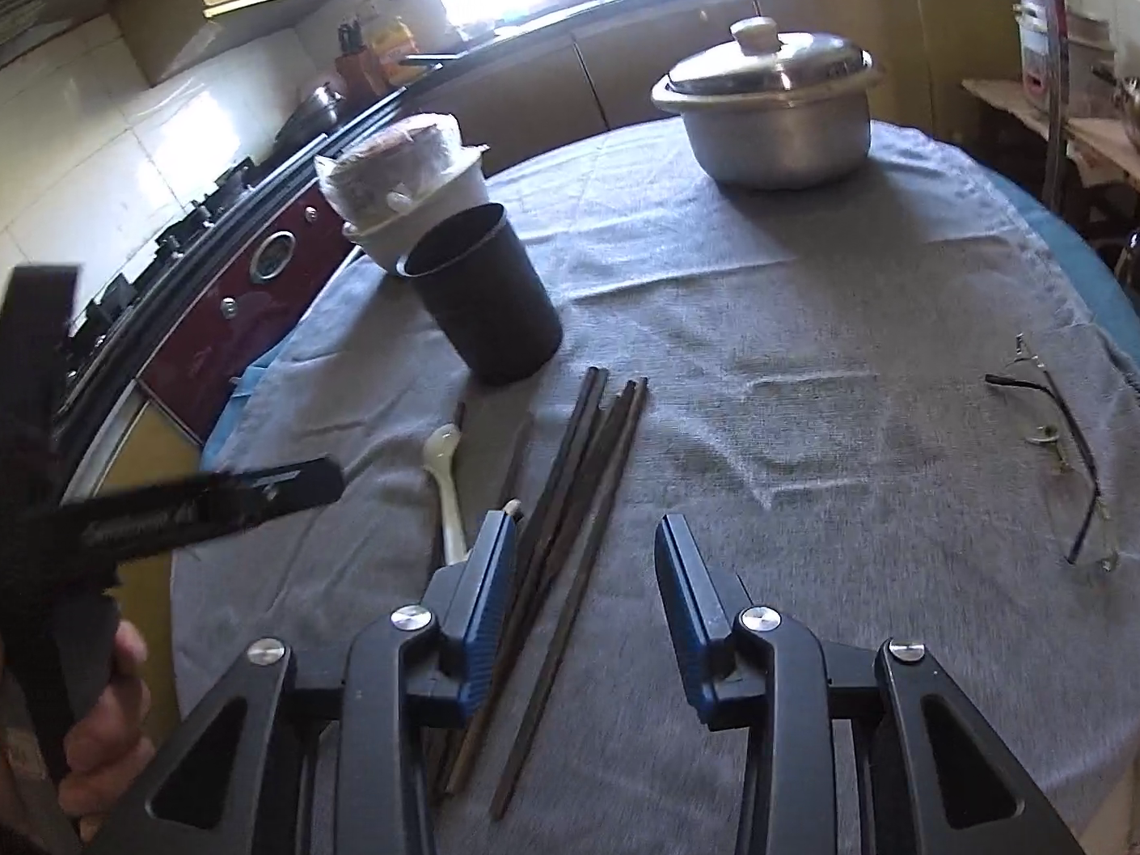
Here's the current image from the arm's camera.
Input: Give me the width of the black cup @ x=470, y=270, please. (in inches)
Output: 2.8
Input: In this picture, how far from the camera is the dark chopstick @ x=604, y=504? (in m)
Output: 0.249
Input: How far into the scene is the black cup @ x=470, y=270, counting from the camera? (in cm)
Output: 28.1
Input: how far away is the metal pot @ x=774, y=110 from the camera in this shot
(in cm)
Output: 32.1
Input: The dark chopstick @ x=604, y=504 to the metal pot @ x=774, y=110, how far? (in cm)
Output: 31.8
